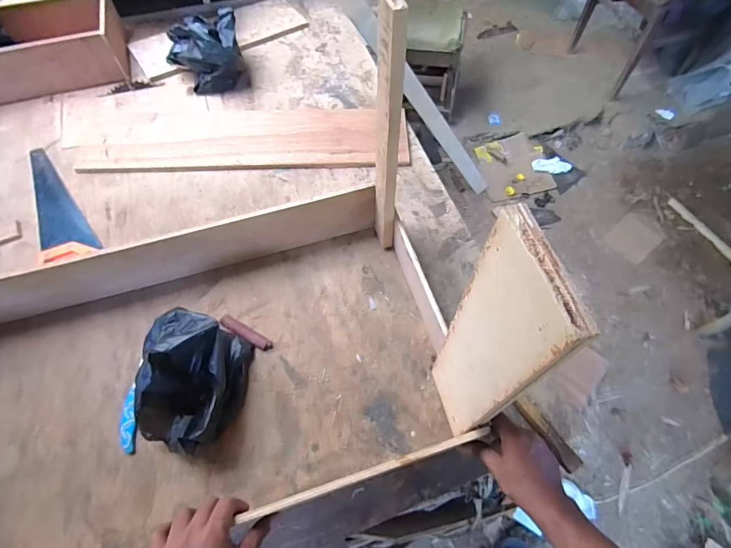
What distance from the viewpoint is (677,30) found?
1.679 m

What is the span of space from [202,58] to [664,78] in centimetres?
222.3

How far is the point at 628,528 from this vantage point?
3.966 feet

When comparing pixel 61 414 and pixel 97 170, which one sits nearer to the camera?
pixel 61 414

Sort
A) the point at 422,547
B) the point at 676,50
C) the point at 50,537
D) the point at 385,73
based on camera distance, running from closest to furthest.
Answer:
the point at 385,73 → the point at 50,537 → the point at 422,547 → the point at 676,50

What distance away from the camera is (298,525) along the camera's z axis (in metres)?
0.600

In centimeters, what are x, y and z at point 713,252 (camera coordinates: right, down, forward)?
(142.9, -9.0, 161.3)

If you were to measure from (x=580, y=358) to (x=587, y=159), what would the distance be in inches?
39.59

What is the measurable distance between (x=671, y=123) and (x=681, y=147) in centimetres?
12.7

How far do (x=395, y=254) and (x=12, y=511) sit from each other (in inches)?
28.11

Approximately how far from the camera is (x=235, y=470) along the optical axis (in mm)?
640

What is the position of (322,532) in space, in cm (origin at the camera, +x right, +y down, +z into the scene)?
(-6.1, 37.5, 60.2)

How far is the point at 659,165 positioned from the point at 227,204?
200.1 cm

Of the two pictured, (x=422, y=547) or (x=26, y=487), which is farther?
(x=422, y=547)

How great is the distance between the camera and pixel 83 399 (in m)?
0.701

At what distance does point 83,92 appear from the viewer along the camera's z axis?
3.466 feet

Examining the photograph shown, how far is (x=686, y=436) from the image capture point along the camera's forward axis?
4.277 ft

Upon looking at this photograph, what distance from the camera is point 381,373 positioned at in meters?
0.707

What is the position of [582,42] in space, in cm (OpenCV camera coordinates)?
(119.2, -126.5, 218.7)

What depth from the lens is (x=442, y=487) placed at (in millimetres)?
628

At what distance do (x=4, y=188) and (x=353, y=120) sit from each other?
30.35 inches

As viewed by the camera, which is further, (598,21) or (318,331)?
(598,21)

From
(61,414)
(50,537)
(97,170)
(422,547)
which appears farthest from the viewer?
(422,547)
